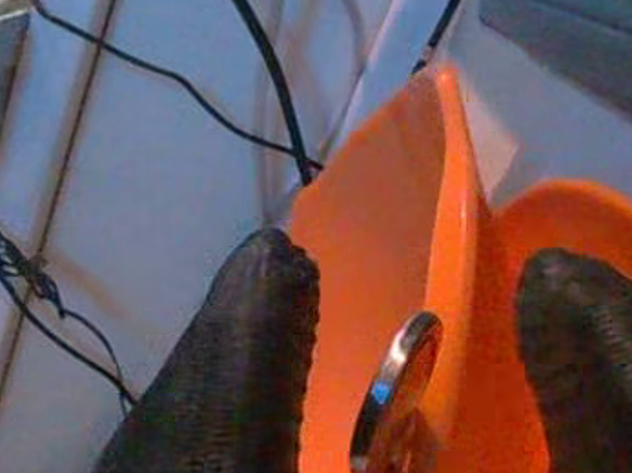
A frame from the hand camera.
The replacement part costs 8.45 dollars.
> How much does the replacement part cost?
8.45 dollars
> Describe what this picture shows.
Two dark gripper fingers reach over orange plastic items and a shiny metal object, with black cables lying on a pale surface.
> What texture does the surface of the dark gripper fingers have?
Fine ridges
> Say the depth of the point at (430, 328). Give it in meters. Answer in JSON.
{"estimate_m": 0.114}
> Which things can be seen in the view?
Orange plastic items, a shiny metal object, black cables and two dark gripper fingers are in view.
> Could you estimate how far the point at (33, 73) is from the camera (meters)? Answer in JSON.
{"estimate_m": 0.459}
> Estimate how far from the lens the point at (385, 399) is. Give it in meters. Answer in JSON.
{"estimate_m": 0.106}
